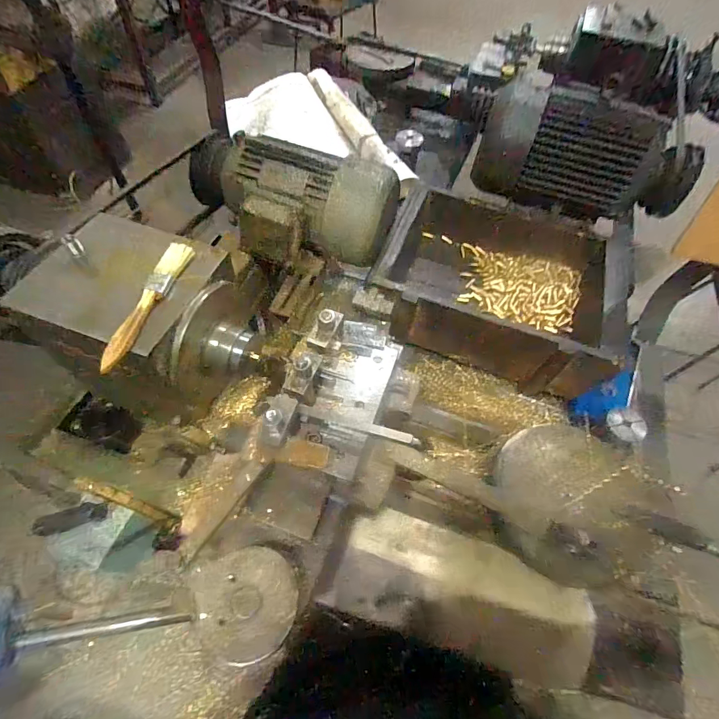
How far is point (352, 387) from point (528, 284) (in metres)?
0.487

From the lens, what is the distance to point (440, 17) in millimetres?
1749

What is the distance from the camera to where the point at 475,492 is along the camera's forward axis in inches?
18.41

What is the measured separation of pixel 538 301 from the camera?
0.763m

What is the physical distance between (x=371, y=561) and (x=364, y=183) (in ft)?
1.803

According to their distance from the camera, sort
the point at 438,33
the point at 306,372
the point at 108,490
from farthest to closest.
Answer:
the point at 438,33 > the point at 108,490 > the point at 306,372

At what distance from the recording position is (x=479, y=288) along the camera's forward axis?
78.9 centimetres

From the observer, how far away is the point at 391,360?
0.503 meters

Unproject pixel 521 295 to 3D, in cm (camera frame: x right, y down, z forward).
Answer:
(31.3, -12.3, 77.2)

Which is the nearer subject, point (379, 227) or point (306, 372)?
point (306, 372)

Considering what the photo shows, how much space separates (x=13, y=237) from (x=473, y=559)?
72.8cm

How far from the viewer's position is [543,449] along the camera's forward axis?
50.1 cm

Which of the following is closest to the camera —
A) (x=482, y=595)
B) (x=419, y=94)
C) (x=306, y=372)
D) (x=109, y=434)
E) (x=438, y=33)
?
(x=306, y=372)

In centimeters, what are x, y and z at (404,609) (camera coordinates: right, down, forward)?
(6.0, 33.3, 52.1)

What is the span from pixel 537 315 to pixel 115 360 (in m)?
0.682

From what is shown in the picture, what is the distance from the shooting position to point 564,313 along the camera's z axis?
29.70 inches

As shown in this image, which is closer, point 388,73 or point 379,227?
point 379,227

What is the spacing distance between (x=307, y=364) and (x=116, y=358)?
178 millimetres

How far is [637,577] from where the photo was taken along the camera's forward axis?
556mm

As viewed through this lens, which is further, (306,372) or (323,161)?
(323,161)

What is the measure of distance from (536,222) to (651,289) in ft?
0.833

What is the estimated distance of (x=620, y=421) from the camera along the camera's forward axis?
60.7 cm

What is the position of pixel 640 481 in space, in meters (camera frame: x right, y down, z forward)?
(0.452, 0.197, 0.634)
